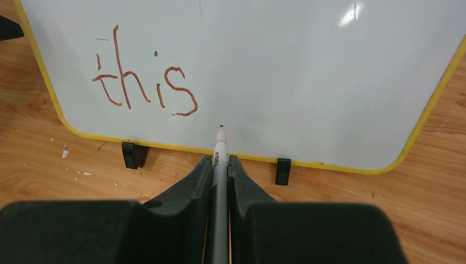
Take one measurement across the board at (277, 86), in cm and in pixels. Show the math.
Real size: about 34.6 cm
Opposite edges: (48, 86), (443, 86)
Size in the image = 443 - 48 = 395 px
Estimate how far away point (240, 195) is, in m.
0.085
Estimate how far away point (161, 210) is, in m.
0.065
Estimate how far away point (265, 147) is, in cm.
23.1
